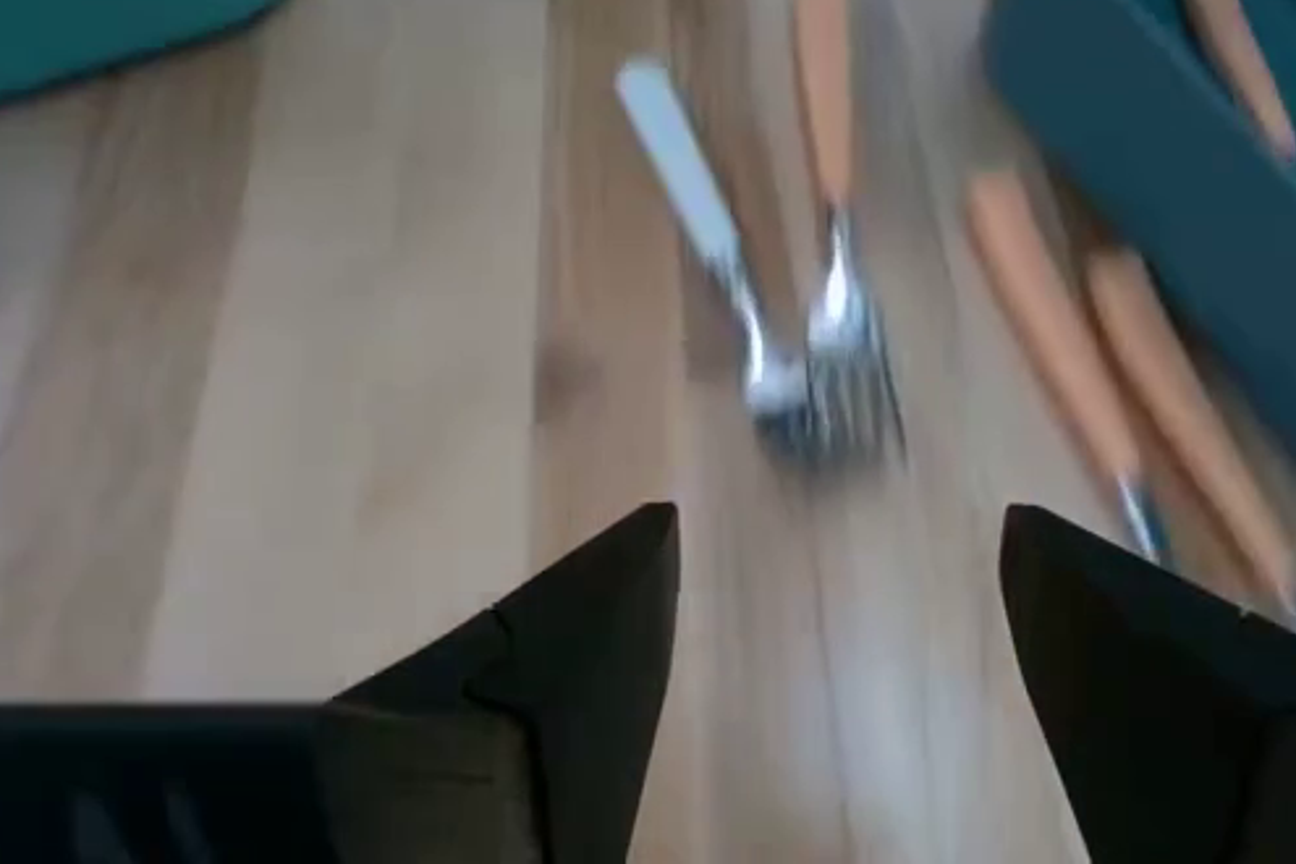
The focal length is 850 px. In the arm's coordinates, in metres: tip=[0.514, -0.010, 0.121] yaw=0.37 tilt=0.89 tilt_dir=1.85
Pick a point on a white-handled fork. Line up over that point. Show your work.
White-handled fork: at (710, 231)
Spot straight below the gripper: (750, 705)
Error right in the picture ≈ -0.016 m
Error up in the picture ≈ 0.137 m
Picture right, in the arm's axes = (cos(yaw), sin(yaw)) = (cos(0.37), sin(0.37)) = (0.932, 0.362)
Picture up, in the arm's axes = (-sin(yaw), cos(yaw)) = (-0.362, 0.932)
Move = error right · picture right + error up · picture up = -0.016 · (0.932, 0.362) + 0.137 · (-0.362, 0.932) = (-0.065, 0.122) m
New position = tip + move = (0.514, -0.010) + (-0.065, 0.122) = (0.449, 0.112) m
Length of the move = √((-0.065)² + 0.122²) = 0.138 m
Already lined up (within 0.02 m)? 0.138 ≥ 0.02, so no
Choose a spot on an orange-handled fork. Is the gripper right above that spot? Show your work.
Orange-handled fork: at (826, 134)
Spot straight below the gripper: (750, 705)
Error right in the picture ≈ 0.022 m
Error up in the picture ≈ 0.182 m
Picture right, in the arm's axes = (cos(yaw), sin(yaw)) = (cos(0.37), sin(0.37)) = (0.932, 0.362)
Picture up, in the arm's axes = (-sin(yaw), cos(yaw)) = (-0.362, 0.932)
Move = error right · picture right + error up · picture up = 0.022 · (0.932, 0.362) + 0.182 · (-0.362, 0.932) = (-0.045, 0.178) m
New position = tip + move = (0.514, -0.010) + (-0.045, 0.178) = (0.469, 0.168) m
Length of the move = √((-0.045)² + 0.178²) = 0.184 m
Lined up (within 0.02 m)? 0.184 ≥ 0.02, so no
